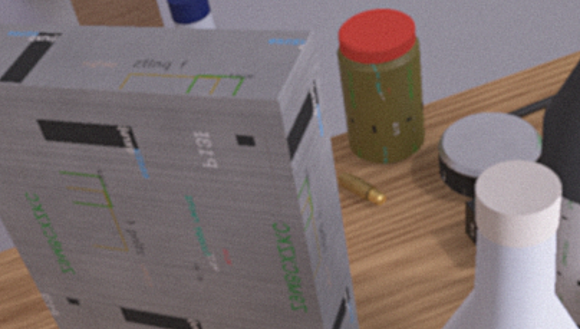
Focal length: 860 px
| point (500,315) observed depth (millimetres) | 356 |
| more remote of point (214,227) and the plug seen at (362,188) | plug seen at (362,188) |
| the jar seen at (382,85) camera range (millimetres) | 738 |
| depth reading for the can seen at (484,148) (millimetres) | 746 |
